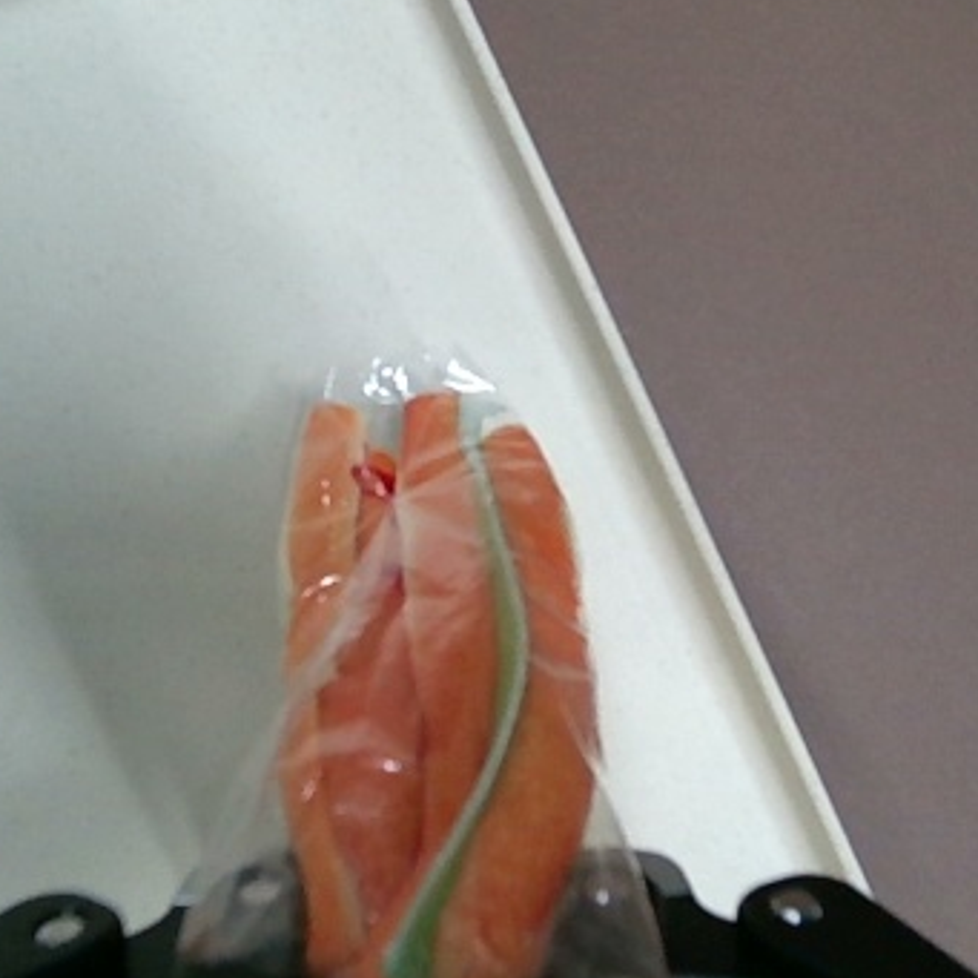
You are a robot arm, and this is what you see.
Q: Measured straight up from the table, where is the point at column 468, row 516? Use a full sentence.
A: The point at column 468, row 516 is 6.4 cm above the table.
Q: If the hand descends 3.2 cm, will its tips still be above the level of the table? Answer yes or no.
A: yes
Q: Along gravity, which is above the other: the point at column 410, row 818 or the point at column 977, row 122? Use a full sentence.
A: Of the point at column 410, row 818 and the point at column 977, row 122, the point at column 410, row 818 is higher.
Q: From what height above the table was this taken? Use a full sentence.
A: The camera is 22.1 cm above the table.
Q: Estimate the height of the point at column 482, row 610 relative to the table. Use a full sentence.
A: The point at column 482, row 610 is 7.9 cm above the table.
